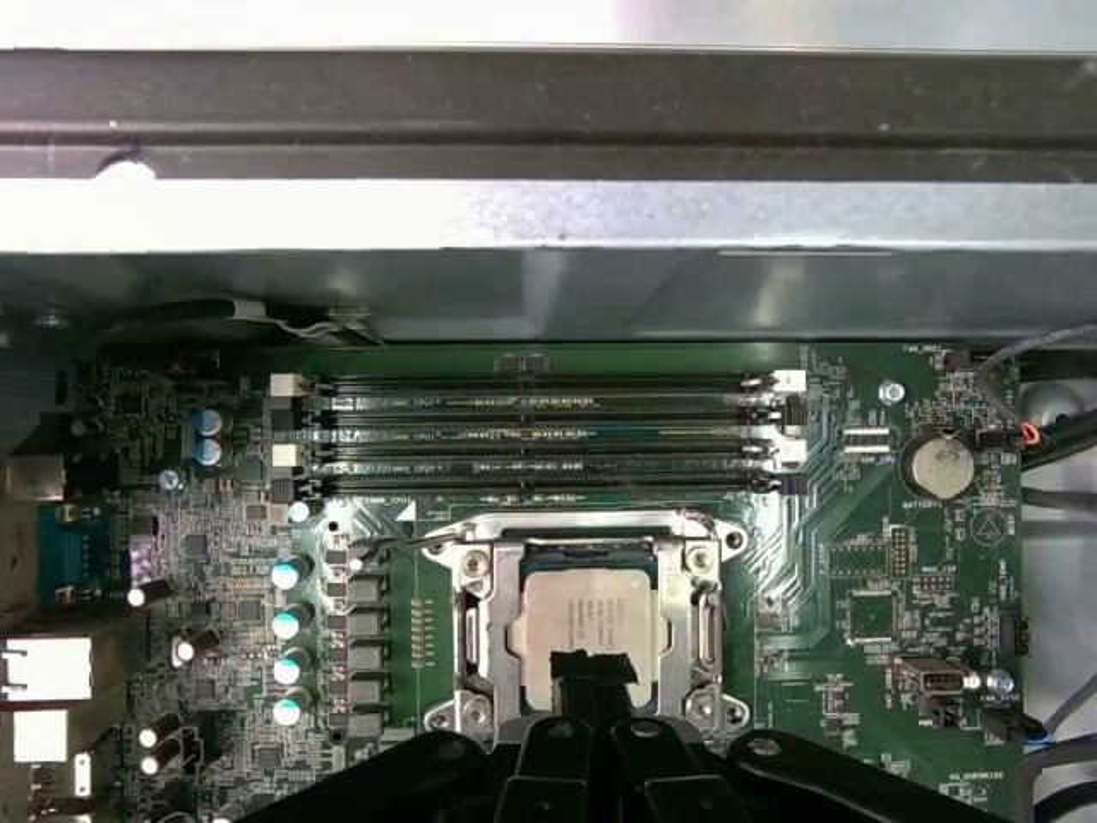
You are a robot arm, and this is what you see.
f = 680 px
(1) need width of the coin battery at (940, 462)
Reply in plain English.
Solution: The real-world width of the coin battery at (940, 462) is close to 23 mm.
(2) What is the distance between the camera and the cpu cover at (489, 638)? Reply in plain English.
Solution: From the viewpoint of this photo, the cpu cover at (489, 638) is 205 mm away.
(3) Where along the depth axis is the coin battery at (940, 462), counting from the camera? Reply in plain English.
Solution: Seen from the camera, the coin battery at (940, 462) lies at a depth of 213 mm.
(4) what is distance between the green motherboard at (857, 568) and the coin battery at (940, 462)
Reply in plain English.
Solution: The straight-line distance between the green motherboard at (857, 568) and the coin battery at (940, 462) is 42 mm.
